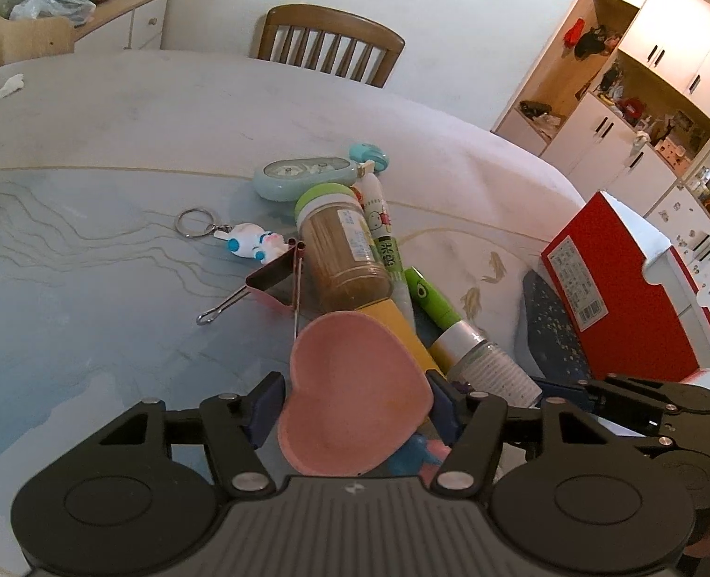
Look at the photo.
What depth does the camera see the green lid at (324,191) at?
A) 22 cm
B) 11 cm
A)
Please determine whether the pink heart-shaped dish at (353,395) is closer to the camera than the wooden chair at (332,49).
A) No
B) Yes
B)
The red binder clip at (276,280) is how far from the red box at (633,287)?
A) 17 cm
B) 31 cm
B)
Need to know the nearer one: the red box at (633,287) or the rabbit keychain at (250,241).
A) the red box
B) the rabbit keychain
B)
